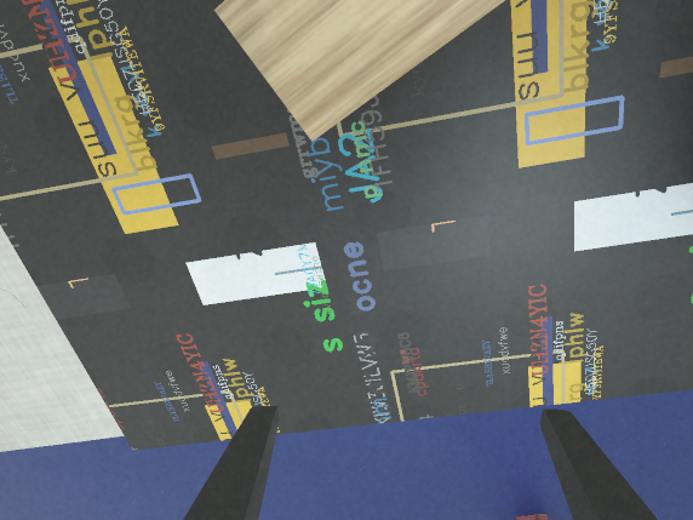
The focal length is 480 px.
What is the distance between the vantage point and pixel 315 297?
0.682 ft

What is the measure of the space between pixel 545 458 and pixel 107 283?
1545 mm

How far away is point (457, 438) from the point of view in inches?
56.30

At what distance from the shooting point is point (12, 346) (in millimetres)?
235

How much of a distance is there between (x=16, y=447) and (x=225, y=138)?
0.22m

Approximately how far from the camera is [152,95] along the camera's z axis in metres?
0.18

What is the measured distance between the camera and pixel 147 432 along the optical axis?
254 mm

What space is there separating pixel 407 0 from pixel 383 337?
14.0cm

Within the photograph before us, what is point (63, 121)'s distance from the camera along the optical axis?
183 millimetres

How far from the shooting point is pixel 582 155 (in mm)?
171

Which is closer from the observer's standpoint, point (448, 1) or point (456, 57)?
point (448, 1)

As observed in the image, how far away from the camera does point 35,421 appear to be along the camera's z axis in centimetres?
25.8

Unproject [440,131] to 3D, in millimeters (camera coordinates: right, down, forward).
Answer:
(34, -46, 172)

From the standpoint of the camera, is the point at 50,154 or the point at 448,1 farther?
the point at 50,154

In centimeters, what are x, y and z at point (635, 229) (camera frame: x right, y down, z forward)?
(11.3, -1.2, 18.1)

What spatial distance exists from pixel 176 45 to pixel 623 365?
0.731 feet

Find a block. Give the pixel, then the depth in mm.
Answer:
(367, 15), 112 mm
